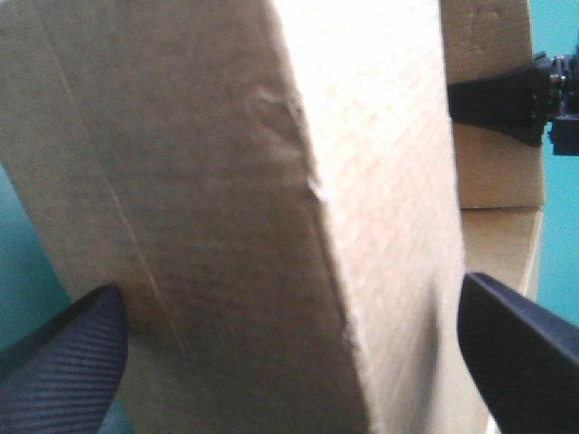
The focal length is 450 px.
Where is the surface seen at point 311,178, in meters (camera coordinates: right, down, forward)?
(0.004, -0.003, 0.071)

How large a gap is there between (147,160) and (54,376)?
45mm

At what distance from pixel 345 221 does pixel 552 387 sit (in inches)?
1.90

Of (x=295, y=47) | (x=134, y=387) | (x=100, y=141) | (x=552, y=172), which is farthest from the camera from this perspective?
(x=552, y=172)

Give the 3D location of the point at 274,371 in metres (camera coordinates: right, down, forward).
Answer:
(-0.002, 0.037, 0.095)

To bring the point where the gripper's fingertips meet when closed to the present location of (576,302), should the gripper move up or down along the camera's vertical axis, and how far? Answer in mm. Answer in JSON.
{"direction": "down", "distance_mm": 95}

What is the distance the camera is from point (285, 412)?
0.322ft

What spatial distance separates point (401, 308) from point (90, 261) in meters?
0.084

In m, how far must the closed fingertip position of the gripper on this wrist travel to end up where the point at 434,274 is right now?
0.040

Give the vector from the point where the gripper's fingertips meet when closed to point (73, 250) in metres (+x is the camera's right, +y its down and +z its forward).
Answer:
(-0.062, -0.015, 0.009)

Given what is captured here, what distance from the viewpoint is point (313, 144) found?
0.069 metres

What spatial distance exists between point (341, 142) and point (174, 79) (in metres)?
0.031

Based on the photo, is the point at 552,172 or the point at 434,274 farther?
the point at 552,172

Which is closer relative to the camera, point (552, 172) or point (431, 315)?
point (431, 315)

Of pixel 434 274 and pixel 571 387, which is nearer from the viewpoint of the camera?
pixel 571 387

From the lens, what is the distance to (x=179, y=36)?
2.94 inches

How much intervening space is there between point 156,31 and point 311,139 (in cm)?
3.3

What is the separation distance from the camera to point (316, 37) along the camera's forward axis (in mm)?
72

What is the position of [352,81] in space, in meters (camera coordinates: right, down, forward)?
(0.012, -0.021, 0.083)

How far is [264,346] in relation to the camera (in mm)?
93

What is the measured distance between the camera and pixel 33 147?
0.389ft

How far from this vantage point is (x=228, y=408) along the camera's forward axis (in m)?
0.112

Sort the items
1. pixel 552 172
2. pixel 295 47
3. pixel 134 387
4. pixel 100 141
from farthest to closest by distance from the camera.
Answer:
pixel 552 172 > pixel 134 387 > pixel 100 141 > pixel 295 47

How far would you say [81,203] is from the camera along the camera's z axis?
0.115 meters

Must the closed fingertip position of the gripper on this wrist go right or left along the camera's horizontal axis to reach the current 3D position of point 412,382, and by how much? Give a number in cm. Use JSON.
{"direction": "right", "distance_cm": 2.7}

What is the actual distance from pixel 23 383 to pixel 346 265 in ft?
0.193

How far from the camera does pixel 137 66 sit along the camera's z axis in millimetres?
83
